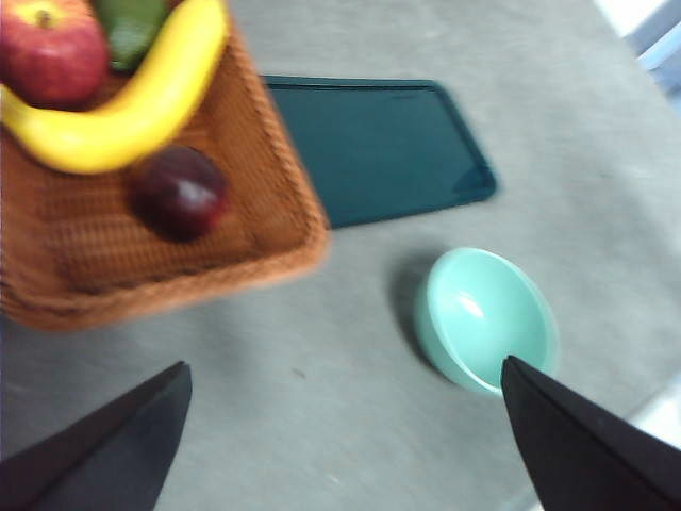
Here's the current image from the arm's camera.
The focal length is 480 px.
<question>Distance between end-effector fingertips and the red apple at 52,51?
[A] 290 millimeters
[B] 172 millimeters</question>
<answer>[A]</answer>
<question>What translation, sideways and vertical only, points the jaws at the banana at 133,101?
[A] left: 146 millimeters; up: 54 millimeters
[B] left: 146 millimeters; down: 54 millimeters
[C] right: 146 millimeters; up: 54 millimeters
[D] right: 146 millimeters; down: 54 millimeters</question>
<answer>[A]</answer>
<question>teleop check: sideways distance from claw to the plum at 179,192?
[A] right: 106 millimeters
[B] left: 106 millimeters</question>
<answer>[B]</answer>
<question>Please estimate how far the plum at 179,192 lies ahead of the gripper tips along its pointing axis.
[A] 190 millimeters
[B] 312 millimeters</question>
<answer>[A]</answer>
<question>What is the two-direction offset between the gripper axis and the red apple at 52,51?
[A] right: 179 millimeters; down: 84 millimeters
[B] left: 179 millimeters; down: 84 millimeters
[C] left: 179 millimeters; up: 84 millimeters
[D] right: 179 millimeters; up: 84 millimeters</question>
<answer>[C]</answer>
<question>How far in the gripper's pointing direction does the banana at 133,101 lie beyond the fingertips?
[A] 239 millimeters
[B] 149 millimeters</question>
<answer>[A]</answer>
